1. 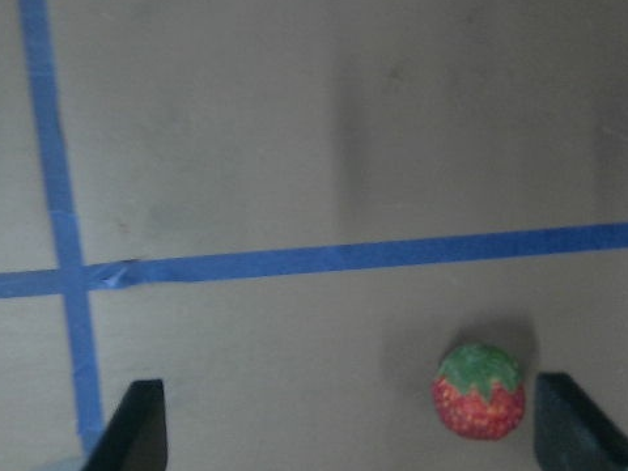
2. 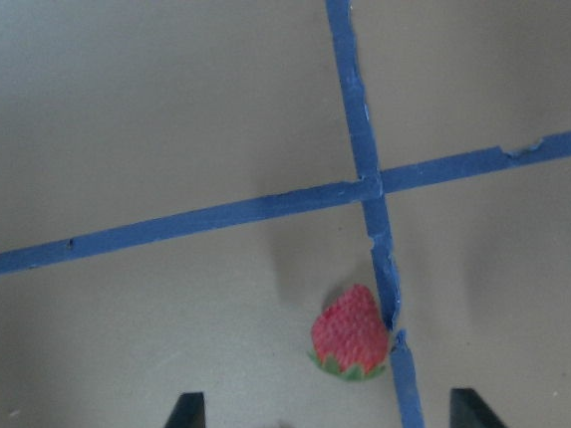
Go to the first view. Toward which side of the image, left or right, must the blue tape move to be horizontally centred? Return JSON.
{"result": "right"}
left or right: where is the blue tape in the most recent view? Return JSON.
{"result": "right"}
